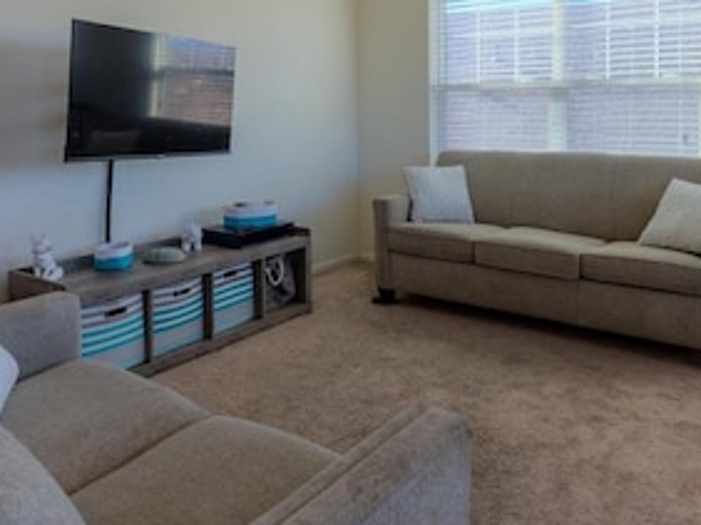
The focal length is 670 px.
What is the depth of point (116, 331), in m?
2.979
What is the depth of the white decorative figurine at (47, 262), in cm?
287.9
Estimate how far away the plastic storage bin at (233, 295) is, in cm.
356.6
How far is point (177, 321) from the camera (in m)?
3.270
